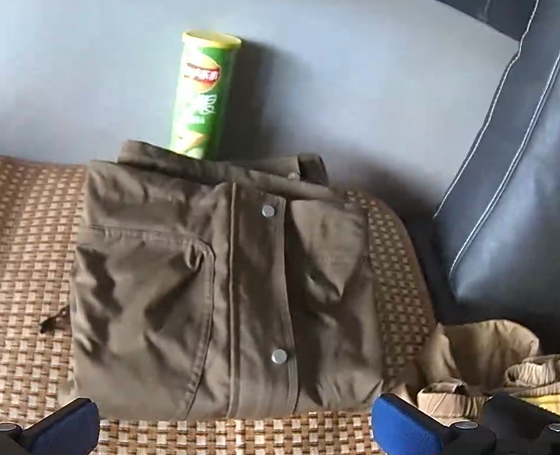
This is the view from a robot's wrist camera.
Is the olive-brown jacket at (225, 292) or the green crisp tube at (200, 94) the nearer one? the olive-brown jacket
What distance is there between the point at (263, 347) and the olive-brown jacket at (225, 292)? 6.1 cm
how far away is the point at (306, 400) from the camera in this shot 37.7 cm
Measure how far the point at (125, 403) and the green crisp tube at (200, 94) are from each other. 35.8 cm
